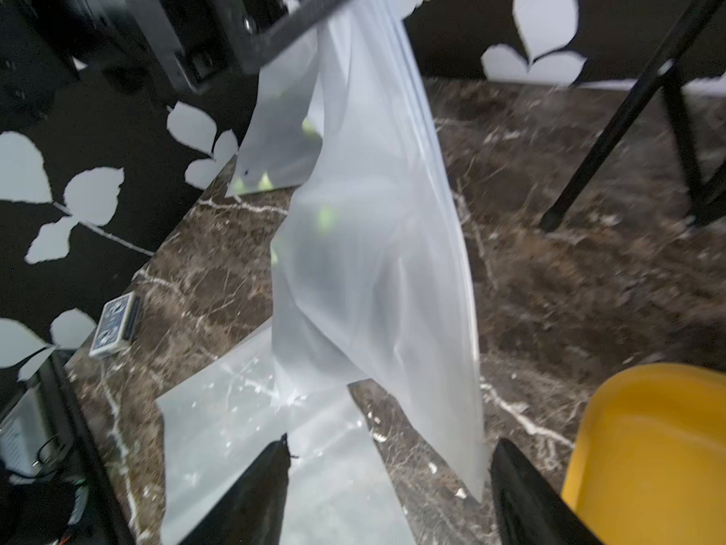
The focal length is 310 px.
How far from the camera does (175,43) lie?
0.156 meters

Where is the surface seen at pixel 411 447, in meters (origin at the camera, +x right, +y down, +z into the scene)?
(0.046, 0.150, 0.275)

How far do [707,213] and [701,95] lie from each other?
0.164 m

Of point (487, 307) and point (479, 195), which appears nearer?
point (487, 307)

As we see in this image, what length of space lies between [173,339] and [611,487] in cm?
53.5

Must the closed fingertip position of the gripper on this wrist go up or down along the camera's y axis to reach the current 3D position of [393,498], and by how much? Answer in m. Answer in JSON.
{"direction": "down", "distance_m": 0.133}

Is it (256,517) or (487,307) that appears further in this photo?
(487,307)

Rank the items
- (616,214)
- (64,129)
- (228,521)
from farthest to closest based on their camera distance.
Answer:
(64,129) > (616,214) > (228,521)

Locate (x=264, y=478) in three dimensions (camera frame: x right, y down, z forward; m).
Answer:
(-0.025, 0.049, 0.079)

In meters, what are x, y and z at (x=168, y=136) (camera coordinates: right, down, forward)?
(-0.364, -0.237, 0.608)

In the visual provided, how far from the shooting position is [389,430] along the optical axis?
29.0cm

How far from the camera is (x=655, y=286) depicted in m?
0.249

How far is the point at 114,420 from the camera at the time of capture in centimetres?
45.1

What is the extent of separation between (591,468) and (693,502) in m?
0.058

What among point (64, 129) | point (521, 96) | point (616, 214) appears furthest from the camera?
point (64, 129)

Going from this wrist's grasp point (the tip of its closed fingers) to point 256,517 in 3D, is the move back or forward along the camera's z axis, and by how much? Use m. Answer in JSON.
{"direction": "back", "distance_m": 0.019}

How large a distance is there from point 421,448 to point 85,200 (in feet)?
2.133

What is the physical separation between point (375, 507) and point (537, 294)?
9.35 inches

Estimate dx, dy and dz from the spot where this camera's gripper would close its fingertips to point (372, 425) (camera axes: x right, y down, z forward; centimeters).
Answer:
(0.3, 8.8, 20.5)

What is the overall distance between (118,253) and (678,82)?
787 millimetres

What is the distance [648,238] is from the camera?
0.267 meters

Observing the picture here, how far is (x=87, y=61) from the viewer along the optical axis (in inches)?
7.64

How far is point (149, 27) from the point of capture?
6.01 inches

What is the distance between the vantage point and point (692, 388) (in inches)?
6.63

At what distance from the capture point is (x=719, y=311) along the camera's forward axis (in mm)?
224

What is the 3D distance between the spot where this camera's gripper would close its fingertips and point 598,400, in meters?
0.164

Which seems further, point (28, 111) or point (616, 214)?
point (616, 214)
